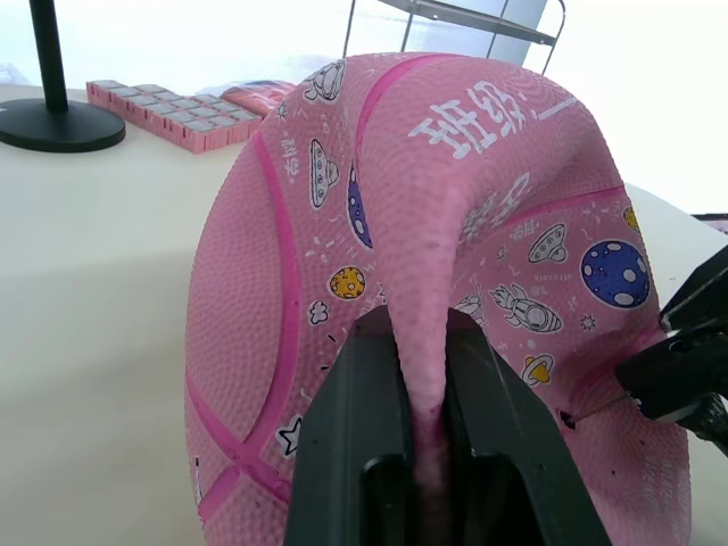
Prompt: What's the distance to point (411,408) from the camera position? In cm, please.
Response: About 6.3 cm

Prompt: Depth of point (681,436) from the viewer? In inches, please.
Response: About 5.3 in

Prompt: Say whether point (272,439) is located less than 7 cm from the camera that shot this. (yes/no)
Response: No

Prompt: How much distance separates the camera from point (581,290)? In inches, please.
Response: About 5.5 in

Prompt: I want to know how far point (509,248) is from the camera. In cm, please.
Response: About 13.7 cm

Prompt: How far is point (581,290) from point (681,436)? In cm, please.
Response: About 5.3 cm

